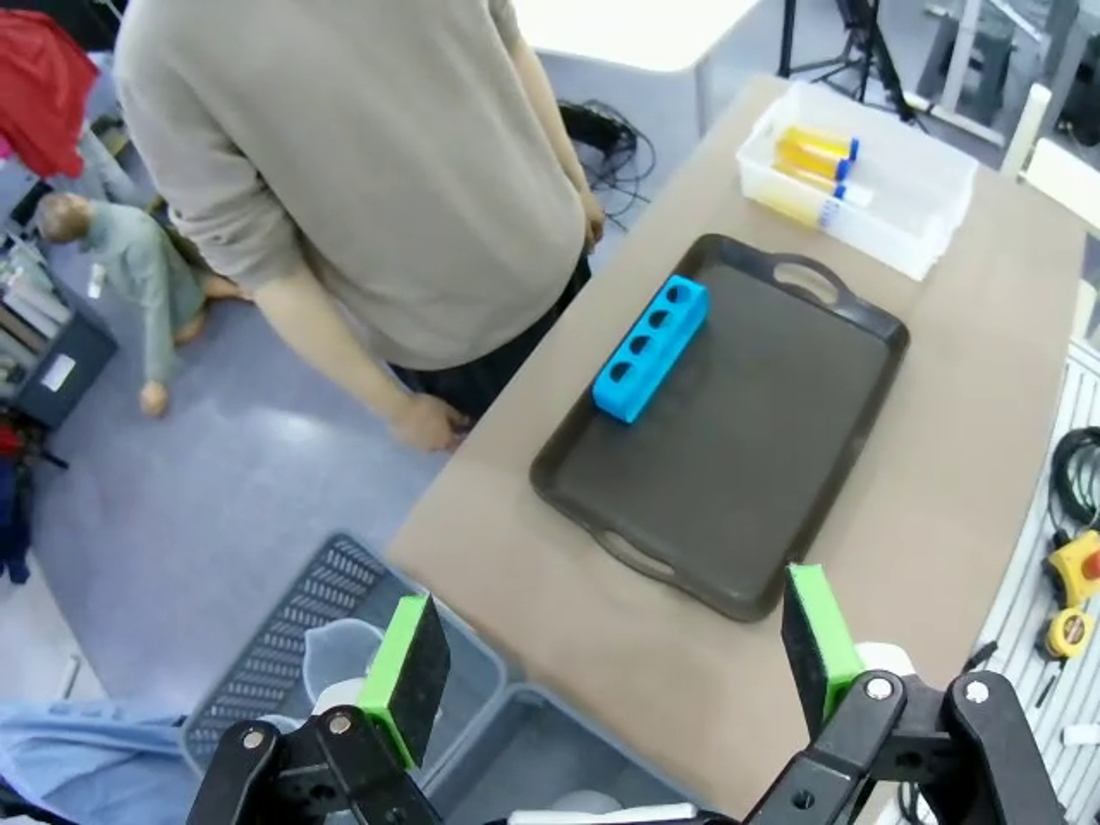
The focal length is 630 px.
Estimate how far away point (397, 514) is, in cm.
168.6
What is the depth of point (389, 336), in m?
0.729
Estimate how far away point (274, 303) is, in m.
0.612
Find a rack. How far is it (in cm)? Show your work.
Location: (653, 349)
Edges: (605, 413), (700, 284)
Apparent span = sqrt((700 - 605)**2 + (413 - 284)**2) = 160 px
Physical span ~ 17.9 cm
Depth = focal length * physical span / apparent span = 630 * 17.9 / 160 = 70.5 cm
